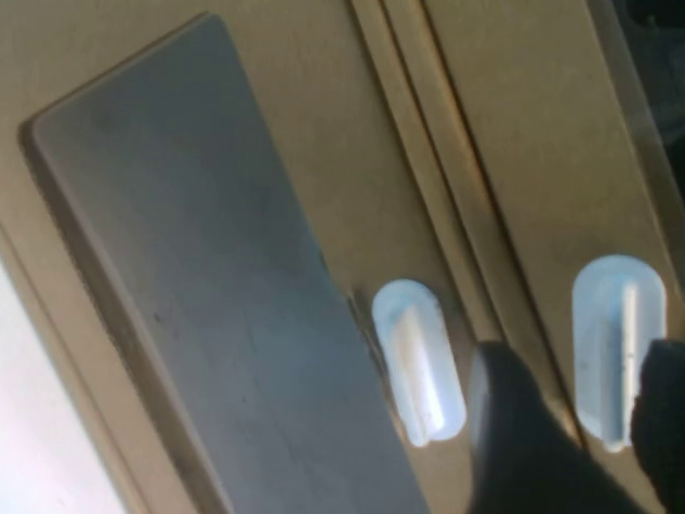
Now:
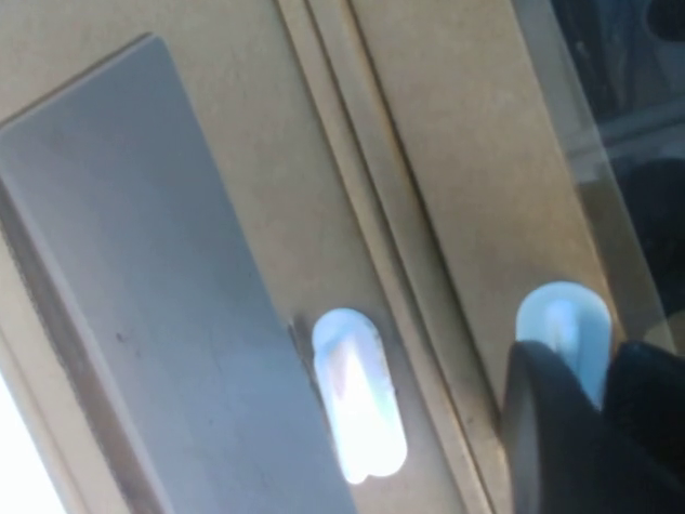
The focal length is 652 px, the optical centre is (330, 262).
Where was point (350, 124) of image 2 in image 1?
[413, 101]
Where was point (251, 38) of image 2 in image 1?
[313, 16]
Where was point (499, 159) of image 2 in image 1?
[564, 132]
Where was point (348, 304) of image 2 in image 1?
[409, 275]
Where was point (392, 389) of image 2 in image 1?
[451, 355]
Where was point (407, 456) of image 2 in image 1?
[465, 420]
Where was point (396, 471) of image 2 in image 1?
[455, 435]
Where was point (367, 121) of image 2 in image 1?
[432, 97]
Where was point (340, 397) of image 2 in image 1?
[402, 364]
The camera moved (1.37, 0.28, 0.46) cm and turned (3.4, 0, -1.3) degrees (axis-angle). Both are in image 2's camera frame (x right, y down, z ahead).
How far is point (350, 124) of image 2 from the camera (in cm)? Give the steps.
Match in image 1: (413, 101)
Lens distortion: small
Corrected for the turn = (413, 101) rotated by (-3.4, 0, 1.3) degrees = (415, 143)
Shift in x = 415 − 350 = 65 px
Pixels from centre = 415 − 330 = 85 px
Depth = (focal length × move right − pixels from centre × move ahead) ÷ shift = (652 × 1.37 − 85 × 0.46) ÷ 65 = (893.24 − 39.1) ÷ 65 = 854.14 ÷ 65 = 13.1 cm
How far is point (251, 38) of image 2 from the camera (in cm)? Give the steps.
Match in image 1: (313, 16)
Lens distortion: small
Corrected for the turn = (313, 16) rotated by (-3.4, 0, 1.3) degrees = (318, 59)
Shift in x = 318 − 251 = 67 px
Pixels from centre = 318 − 330 = -12 px
Depth = (focal length × move right − pixels from centre × move ahead) ÷ shift = (652 × 1.37 − (-12) × 0.46) ÷ 67 = (893.24 − (-5.52)) ÷ 67 = 898.76 ÷ 67 = 13.4 cm
